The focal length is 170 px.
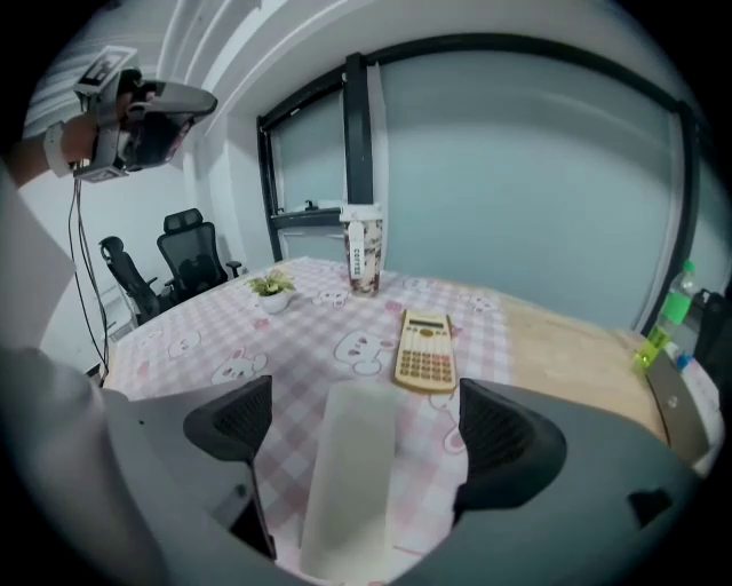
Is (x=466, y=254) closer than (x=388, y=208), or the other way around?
(x=466, y=254)

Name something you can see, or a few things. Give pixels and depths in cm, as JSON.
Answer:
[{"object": "calculator", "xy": [426, 350], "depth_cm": 21.3}]

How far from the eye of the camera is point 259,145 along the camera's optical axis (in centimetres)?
96.3

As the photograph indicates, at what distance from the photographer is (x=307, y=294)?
0.40 meters

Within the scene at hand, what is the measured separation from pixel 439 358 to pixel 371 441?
126 mm

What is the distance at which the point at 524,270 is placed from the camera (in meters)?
0.60

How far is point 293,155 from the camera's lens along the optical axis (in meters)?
0.97

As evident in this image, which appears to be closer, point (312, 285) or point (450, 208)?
point (312, 285)

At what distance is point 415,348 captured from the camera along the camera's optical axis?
0.22 meters

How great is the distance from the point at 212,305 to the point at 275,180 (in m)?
1.24

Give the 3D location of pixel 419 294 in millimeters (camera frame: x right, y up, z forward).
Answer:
(125, -1, 383)

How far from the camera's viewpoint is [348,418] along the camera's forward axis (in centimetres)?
14.2

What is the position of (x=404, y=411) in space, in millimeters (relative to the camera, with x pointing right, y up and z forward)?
(41, -121, 157)

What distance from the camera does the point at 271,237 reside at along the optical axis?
1340mm

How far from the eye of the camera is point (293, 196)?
1.15 m

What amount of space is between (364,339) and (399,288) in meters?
0.19

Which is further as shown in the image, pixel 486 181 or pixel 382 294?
pixel 486 181

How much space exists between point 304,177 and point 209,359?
1222 mm
